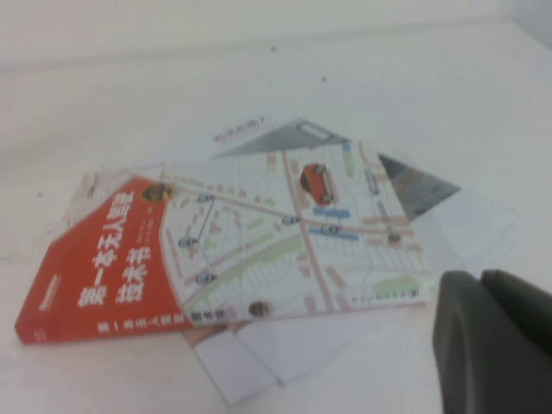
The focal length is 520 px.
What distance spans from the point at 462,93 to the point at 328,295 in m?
0.331

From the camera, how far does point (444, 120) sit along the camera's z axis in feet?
1.600

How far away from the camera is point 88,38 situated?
2.397ft

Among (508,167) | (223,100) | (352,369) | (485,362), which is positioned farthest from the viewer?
(223,100)

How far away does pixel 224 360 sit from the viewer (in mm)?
284

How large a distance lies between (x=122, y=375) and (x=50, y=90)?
1.563 ft

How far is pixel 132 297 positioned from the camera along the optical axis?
0.984ft

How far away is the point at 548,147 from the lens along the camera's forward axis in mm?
433

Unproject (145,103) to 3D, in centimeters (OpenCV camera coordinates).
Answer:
(-13.9, -12.4, 58.9)

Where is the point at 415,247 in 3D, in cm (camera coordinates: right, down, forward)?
(8.7, 2.1, 31.2)

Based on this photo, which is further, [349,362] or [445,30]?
[445,30]

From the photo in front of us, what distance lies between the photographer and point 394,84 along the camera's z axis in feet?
1.855

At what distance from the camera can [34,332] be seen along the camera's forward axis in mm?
297

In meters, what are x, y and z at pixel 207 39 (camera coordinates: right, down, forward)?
(-0.086, -0.242, 0.730)

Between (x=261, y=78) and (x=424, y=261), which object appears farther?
(x=261, y=78)

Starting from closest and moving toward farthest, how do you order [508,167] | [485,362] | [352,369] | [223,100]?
[485,362] < [352,369] < [508,167] < [223,100]

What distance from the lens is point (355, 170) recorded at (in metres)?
0.389

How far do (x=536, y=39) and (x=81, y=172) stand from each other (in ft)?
1.788

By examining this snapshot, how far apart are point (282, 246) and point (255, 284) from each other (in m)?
0.036

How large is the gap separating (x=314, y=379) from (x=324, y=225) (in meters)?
0.105

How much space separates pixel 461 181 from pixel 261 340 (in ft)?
0.693

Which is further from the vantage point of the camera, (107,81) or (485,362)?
(107,81)

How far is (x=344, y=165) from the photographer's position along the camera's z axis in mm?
397
